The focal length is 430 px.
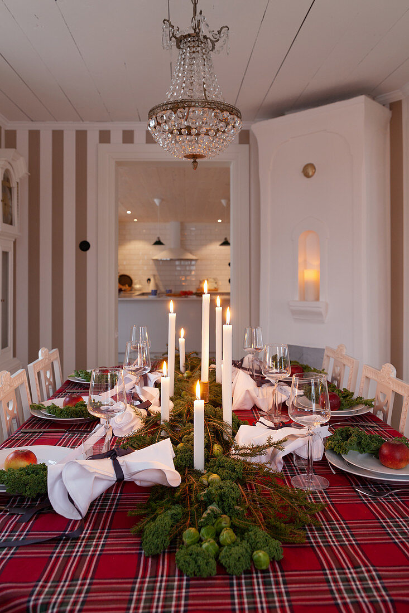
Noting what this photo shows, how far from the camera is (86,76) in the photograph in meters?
2.69

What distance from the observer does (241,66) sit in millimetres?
2564

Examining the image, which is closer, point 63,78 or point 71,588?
point 71,588

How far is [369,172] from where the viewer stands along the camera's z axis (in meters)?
2.93

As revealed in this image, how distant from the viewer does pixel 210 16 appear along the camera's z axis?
2062 millimetres

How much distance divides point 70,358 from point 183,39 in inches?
103

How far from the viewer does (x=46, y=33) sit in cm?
220

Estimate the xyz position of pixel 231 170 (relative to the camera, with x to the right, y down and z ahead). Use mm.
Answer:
(225, -1122, 3557)

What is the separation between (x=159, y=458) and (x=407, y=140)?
2.87 metres

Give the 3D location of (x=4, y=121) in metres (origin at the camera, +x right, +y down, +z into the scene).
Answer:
(-1.59, -1.46, 3.42)

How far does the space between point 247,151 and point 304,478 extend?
9.84 feet

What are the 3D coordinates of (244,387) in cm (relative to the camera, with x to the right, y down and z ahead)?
(15, 31, 165)

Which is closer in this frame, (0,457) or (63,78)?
(0,457)

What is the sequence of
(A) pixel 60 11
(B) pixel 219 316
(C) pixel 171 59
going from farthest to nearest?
(C) pixel 171 59, (A) pixel 60 11, (B) pixel 219 316

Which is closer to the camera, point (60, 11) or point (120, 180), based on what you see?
point (60, 11)

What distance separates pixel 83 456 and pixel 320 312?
2.35m

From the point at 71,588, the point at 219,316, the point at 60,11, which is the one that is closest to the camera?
the point at 71,588

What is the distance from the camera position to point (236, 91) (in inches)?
116

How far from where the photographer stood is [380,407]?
1.75 m

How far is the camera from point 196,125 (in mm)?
1562

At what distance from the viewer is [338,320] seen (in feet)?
9.96

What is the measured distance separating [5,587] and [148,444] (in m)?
0.49

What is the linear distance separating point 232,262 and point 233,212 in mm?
415
